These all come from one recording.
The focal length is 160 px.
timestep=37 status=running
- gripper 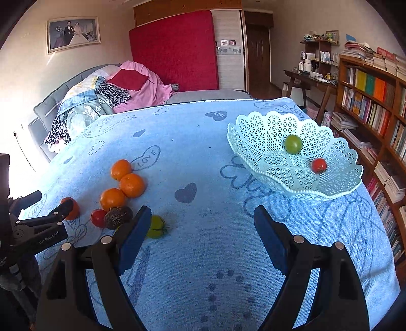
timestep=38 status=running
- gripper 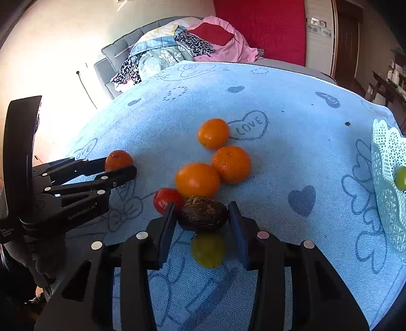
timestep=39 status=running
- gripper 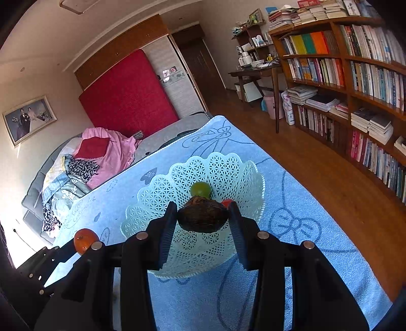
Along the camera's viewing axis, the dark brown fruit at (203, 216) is 11 cm out.
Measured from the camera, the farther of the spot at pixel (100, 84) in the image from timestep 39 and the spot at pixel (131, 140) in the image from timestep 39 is the spot at pixel (100, 84) in the image from timestep 39.
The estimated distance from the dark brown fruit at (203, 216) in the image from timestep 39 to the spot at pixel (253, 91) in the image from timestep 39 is 286 cm.
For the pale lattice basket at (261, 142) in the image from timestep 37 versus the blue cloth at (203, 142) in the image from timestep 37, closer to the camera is the pale lattice basket.
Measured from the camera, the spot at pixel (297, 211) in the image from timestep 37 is 16 cm away.
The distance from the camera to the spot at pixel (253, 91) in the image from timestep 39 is 244 cm.
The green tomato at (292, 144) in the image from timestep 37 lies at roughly 23 cm from the camera.
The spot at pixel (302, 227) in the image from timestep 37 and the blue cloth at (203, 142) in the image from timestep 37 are 24 cm apart.
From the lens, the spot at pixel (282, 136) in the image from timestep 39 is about 152 cm away.
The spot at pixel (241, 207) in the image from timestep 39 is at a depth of 21 cm.
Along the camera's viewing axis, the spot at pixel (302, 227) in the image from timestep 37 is 15 cm out.
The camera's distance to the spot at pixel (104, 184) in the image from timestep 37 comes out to 25 cm.
